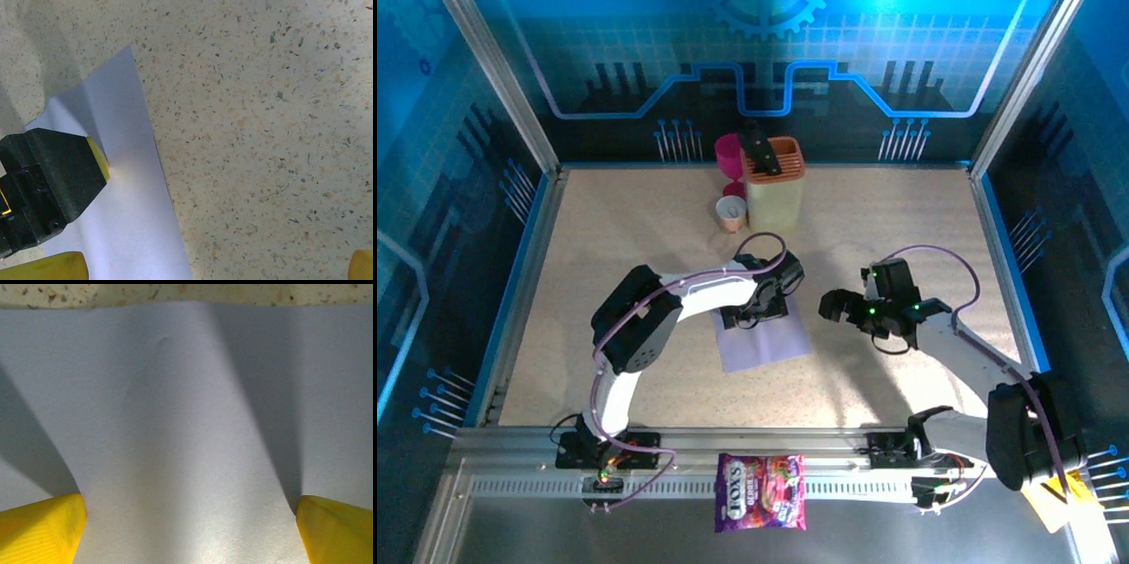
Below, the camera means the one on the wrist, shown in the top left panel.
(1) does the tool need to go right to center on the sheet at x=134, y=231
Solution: no
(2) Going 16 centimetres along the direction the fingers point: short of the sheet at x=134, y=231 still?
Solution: no
